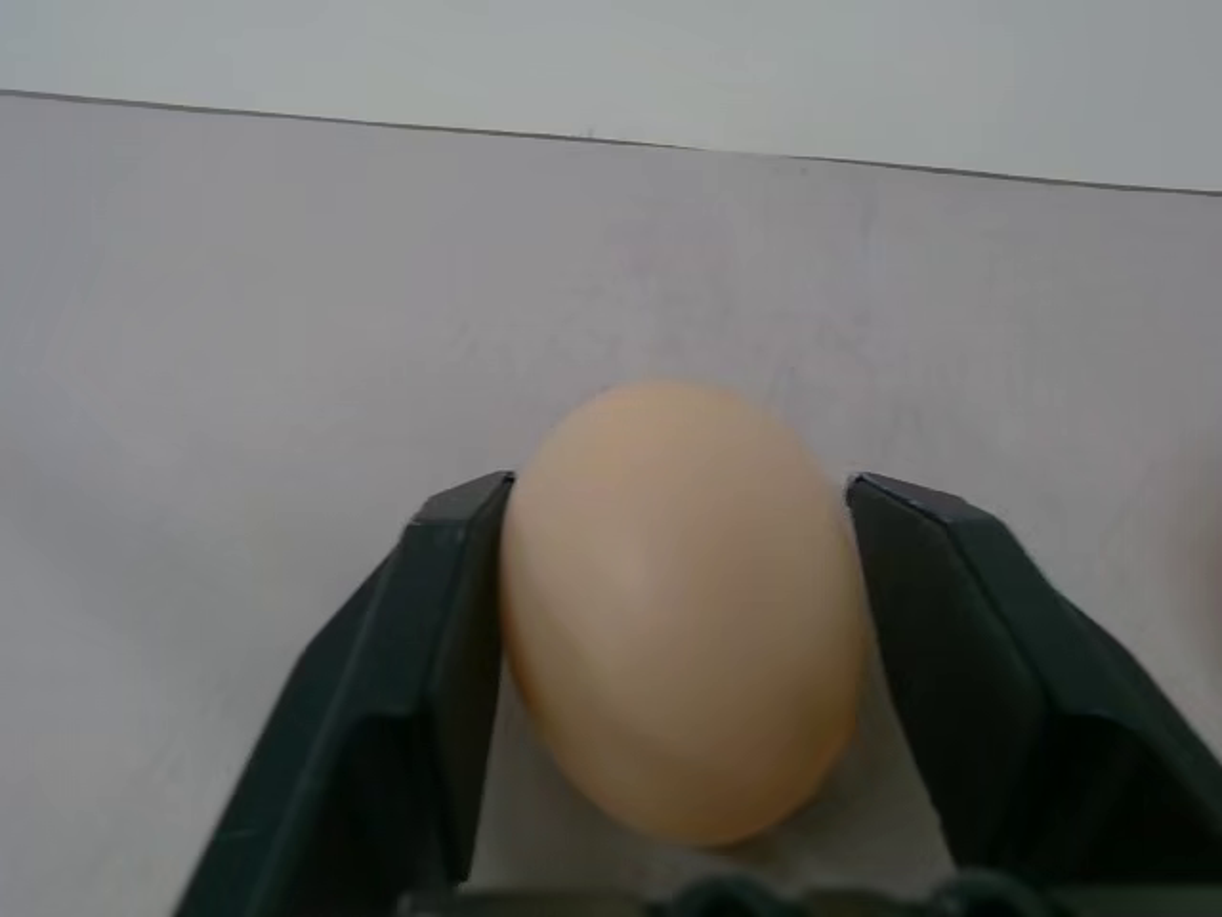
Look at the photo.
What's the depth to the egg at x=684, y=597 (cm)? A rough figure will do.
~7 cm.
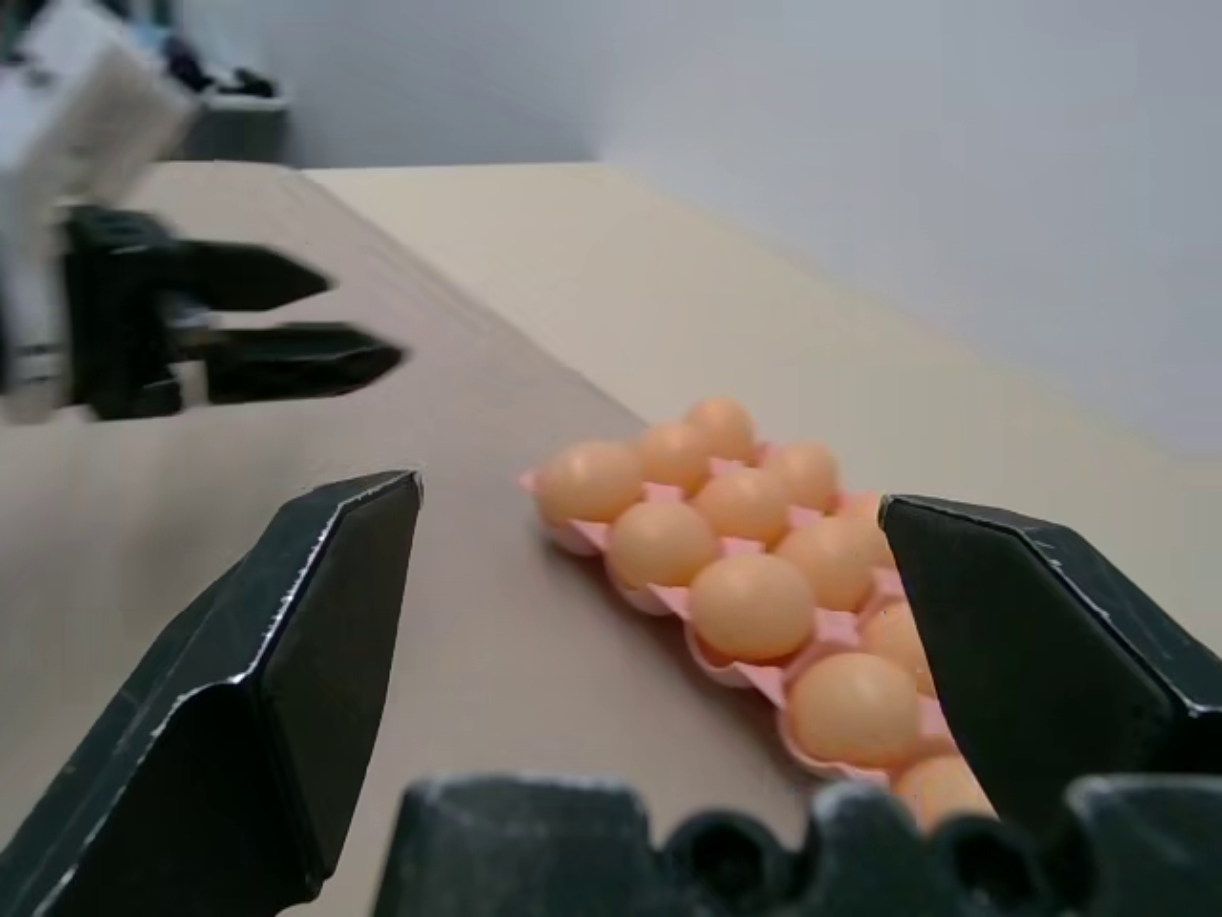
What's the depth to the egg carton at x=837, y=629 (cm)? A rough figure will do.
~28 cm.
